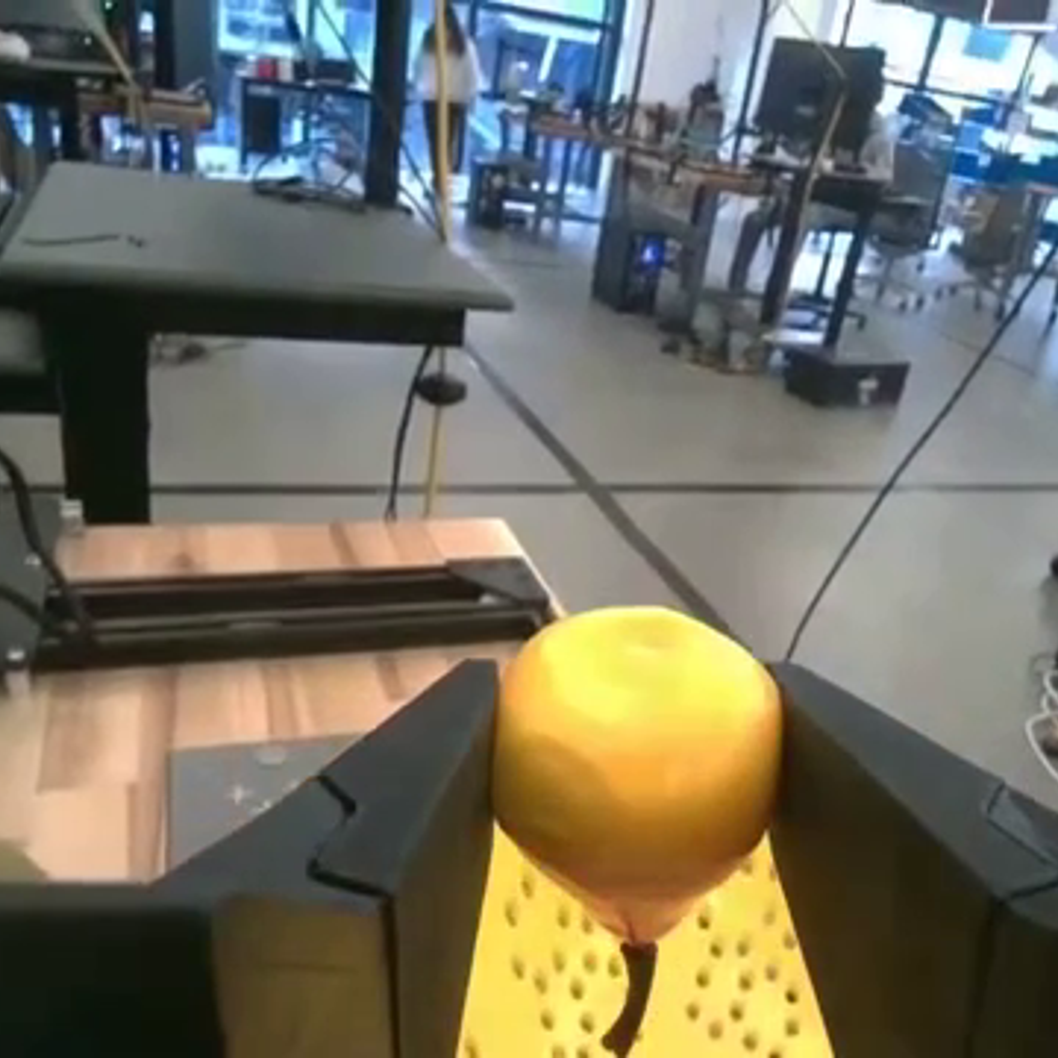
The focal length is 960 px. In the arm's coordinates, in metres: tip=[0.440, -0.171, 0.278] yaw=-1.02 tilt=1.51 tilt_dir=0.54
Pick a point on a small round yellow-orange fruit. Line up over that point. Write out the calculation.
Small round yellow-orange fruit: at (636, 733)
Spot straight below the gripper: (652, 701)
Error right in the picture ≈ -0.003 m
Error up in the picture ≈ -0.015 m
Picture right, in the arm's axes = (cos(yaw), sin(yaw)) = (cos(-1.02), sin(-1.02)) = (0.523, -0.852)
Picture up, in the arm's axes = (-sin(yaw), cos(yaw)) = (0.852, 0.523)
Move = error right × picture right + error up × picture up = -0.003 × (0.523, -0.852) + (-0.015) × (0.852, 0.523) = (-0.014, -0.005) m
Goal = tip + move = (0.440, -0.171) + (-0.014, -0.005) = (0.426, -0.176) m
Length of the move = √((-0.014)² + (-0.005)²) = 0.015 m
Lined up already (within 0.02 m)? 0.015 < 0.02, so yes
